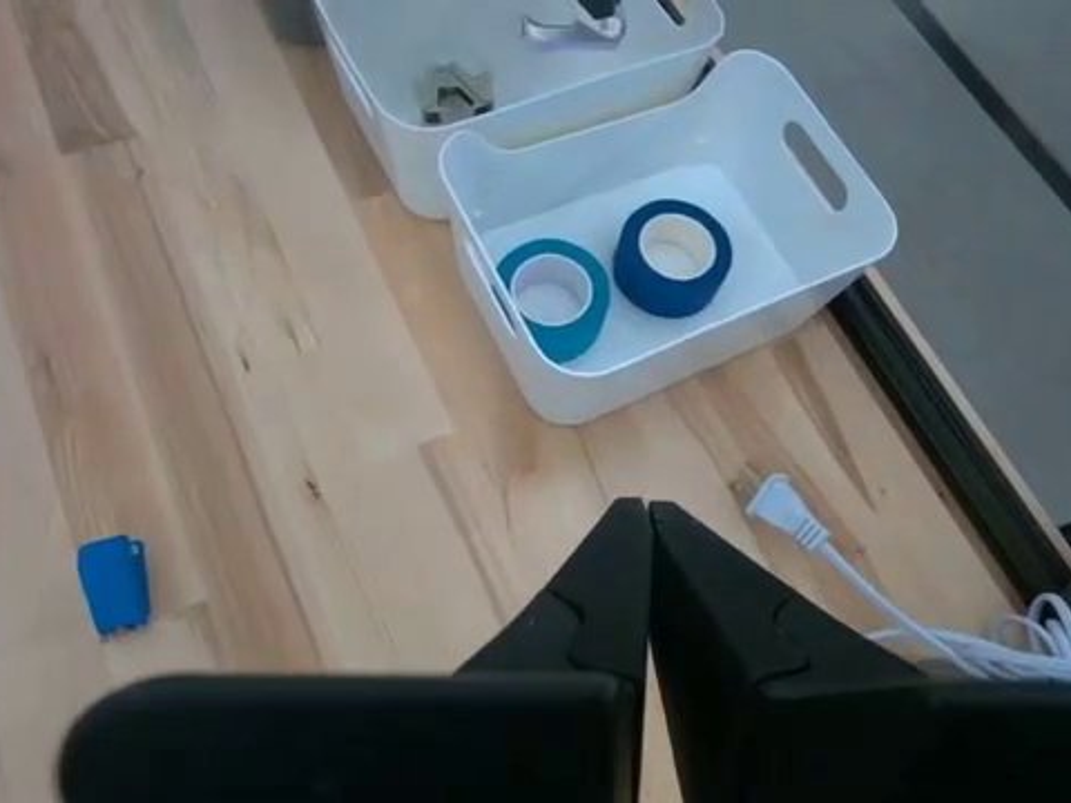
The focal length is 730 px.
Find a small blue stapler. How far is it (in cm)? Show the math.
Position in the image: (112, 585)
Edges: (105, 539), (128, 630)
Apparent size = √((128 - 105)² + (630 - 539)²) = 94 px
Actual size ≈ 3.9 cm
Distance = focal length · actual size / apparent size = 730 · 3.9 / 94 = 30.3 cm
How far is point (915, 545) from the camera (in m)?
0.376
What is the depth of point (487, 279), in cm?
34.3
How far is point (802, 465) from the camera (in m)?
0.385
